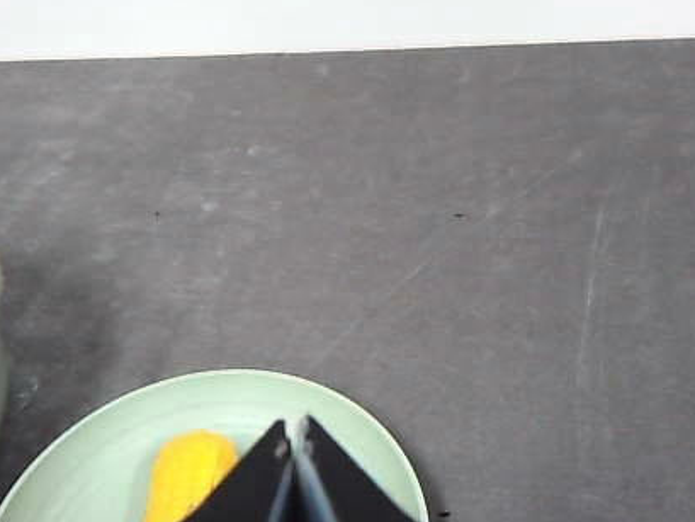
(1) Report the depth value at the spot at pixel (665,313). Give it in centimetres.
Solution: 45.8
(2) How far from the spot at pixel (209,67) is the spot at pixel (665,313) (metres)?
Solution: 0.508
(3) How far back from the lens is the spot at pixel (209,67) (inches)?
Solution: 30.6
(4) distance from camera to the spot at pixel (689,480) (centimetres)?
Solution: 36.9
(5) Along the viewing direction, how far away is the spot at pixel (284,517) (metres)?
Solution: 0.107
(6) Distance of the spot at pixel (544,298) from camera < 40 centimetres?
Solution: No.
